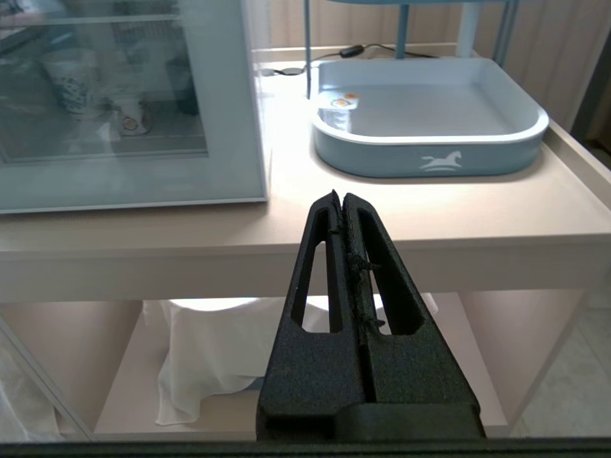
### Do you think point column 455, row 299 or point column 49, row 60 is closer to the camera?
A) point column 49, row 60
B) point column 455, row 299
A)

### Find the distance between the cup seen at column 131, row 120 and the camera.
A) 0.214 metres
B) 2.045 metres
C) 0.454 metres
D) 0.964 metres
C)

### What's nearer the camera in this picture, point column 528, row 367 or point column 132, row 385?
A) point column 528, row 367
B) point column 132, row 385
A)

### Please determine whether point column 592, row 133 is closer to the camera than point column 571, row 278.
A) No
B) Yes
A)

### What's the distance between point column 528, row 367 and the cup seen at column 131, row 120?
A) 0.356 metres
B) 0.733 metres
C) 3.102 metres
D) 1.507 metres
B)

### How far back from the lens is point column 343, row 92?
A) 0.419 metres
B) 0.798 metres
B)

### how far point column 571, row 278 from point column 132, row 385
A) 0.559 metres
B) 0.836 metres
B)

